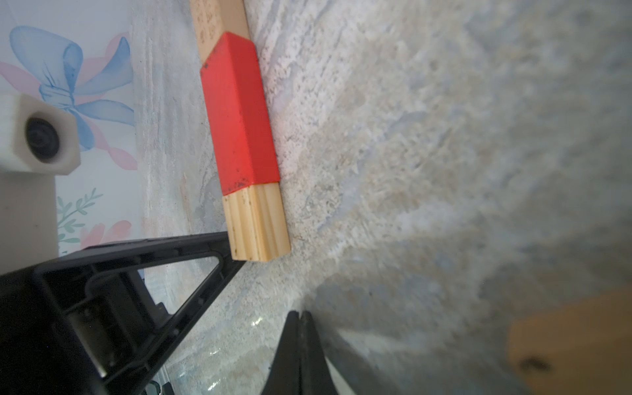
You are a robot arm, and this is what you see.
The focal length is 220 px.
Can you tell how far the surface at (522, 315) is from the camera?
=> 4.8 centimeters.
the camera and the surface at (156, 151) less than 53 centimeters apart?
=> Yes.
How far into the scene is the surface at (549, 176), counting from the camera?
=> 4.3 centimeters.
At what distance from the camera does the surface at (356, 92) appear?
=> 7.0 centimeters.
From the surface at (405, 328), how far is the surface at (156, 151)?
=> 26.6 centimeters.
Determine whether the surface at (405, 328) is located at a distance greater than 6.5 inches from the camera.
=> No.
